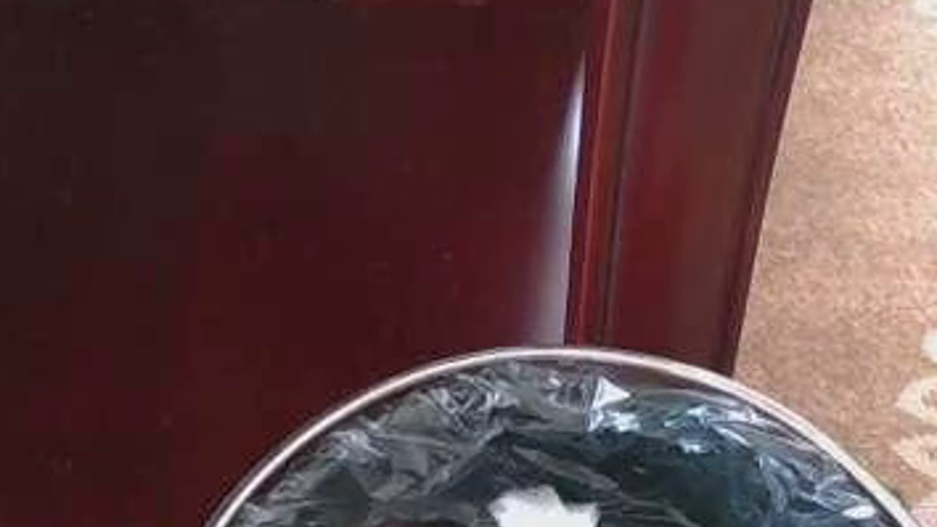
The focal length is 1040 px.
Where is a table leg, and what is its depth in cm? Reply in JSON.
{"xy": [710, 30], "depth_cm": 34.7}
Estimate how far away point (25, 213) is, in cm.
62.1
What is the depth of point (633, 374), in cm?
33.6
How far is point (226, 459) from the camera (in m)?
0.534
